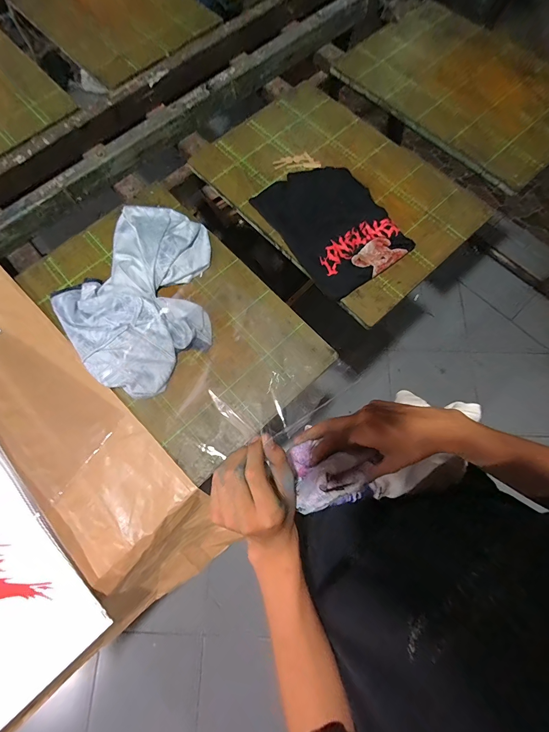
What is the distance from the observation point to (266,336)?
2.073 ft

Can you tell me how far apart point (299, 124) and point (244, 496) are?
0.886 metres

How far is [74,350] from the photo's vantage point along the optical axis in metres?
0.625

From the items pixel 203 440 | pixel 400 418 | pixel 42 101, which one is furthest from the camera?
pixel 42 101

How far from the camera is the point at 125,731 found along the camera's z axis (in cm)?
115.5

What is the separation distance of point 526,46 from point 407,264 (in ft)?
2.148

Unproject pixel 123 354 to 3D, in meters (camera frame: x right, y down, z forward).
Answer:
(-0.279, -0.022, 0.597)

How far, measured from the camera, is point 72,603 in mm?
490

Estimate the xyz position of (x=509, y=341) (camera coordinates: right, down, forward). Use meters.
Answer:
(1.088, -0.111, 1.496)

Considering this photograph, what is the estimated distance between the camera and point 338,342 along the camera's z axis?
1604 millimetres

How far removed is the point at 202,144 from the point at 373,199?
45.0 cm

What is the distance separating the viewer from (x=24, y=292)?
2.181 ft

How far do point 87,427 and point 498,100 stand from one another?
129.0 centimetres

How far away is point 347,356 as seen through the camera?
5.337 ft

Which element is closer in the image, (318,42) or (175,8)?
(318,42)

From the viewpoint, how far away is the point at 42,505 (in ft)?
1.762

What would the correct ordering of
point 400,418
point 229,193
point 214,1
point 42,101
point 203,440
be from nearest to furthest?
point 400,418 < point 203,440 < point 229,193 < point 42,101 < point 214,1

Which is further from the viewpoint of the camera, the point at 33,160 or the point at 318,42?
the point at 318,42

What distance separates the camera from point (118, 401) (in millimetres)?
596

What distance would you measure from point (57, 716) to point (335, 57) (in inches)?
100.64

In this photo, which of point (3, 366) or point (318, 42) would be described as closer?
point (3, 366)

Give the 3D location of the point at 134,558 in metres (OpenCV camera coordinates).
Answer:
(-0.226, 0.311, 0.524)

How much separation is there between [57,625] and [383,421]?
56.5 cm
